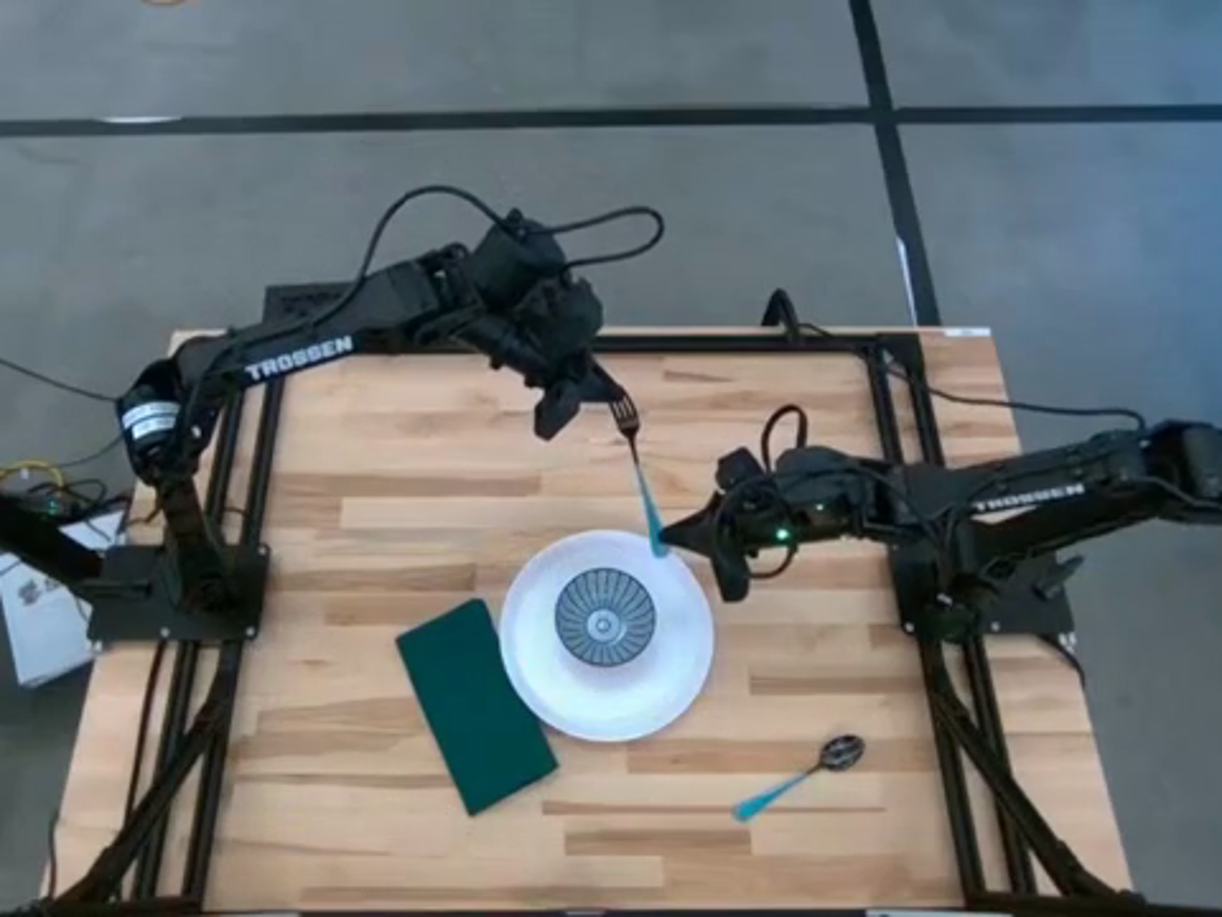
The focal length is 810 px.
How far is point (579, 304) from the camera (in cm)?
76.3
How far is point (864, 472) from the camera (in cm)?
79.3
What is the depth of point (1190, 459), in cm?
70.1
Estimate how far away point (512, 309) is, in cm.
78.1
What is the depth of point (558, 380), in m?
0.77
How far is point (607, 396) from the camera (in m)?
0.86
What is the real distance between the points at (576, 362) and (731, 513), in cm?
23.2
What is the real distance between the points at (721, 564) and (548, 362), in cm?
25.9
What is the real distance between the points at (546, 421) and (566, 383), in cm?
4.1
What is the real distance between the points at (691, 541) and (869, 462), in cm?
20.1
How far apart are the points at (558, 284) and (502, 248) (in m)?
0.10
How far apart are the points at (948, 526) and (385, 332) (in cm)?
55.5
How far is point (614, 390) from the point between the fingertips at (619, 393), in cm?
1.4
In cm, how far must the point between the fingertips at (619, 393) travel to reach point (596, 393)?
3.0
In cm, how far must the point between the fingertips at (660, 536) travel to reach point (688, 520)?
3.7
